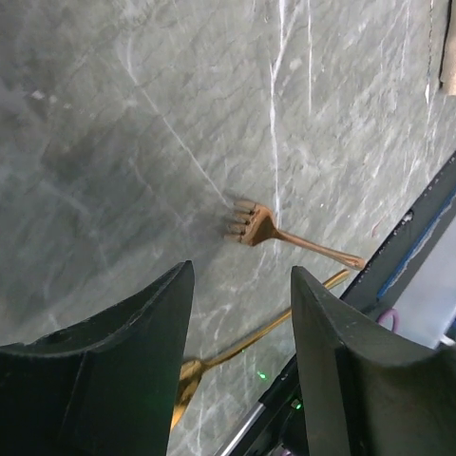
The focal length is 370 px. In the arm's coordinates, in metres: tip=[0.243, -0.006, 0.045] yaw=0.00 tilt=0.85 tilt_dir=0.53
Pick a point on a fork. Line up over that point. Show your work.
Fork: pixel (258, 228)
Where the gripper would land: (181, 236)
Offset right in the image ≈ 0.050 m
Offset up in the image ≈ -0.013 m (measured parallel to the ground, though from here the point appears above the landing spot)
Image right, in the arm's axes = (cos(yaw), sin(yaw)) = (cos(0.00), sin(0.00)) = (1.000, 0.000)
Image up, in the arm's axes = (-sin(yaw), cos(yaw)) = (0.000, 1.000)
Move = offset right × image right + offset up × image up = 0.050 × (1.000, 0.000) + (-0.013) × (0.000, 1.000) = (0.050, -0.013) m
New position = tip + move = (0.243, -0.006) + (0.050, -0.013) = (0.293, -0.019) m
Distance to move = √(0.050² + (-0.013)²) = 0.052 m
Lined up to begin with (within 0.02 m)? 0.052 ≥ 0.02, so no
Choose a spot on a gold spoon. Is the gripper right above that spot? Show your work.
Gold spoon: pixel (195, 368)
Where the gripper would land: (181, 236)
Offset right in the image ≈ 0.000 m
Offset up in the image ≈ -0.087 m
Image right, in the arm's axes = (cos(yaw), sin(yaw)) = (cos(0.00), sin(0.00)) = (1.000, 0.000)
Image up, in the arm's axes = (-sin(yaw), cos(yaw)) = (0.000, 1.000)
Move = offset right × image right + offset up × image up = 0.000 × (1.000, 0.000) + (-0.087) × (0.000, 1.000) = (0.000, -0.087) m
New position = tip + move = (0.243, -0.006) + (0.000, -0.087) = (0.243, -0.093) m
Distance to move = √(0.000² + (-0.087)²) = 0.087 m
Lined up (within 0.02 m)? 0.087 ≥ 0.02, so no
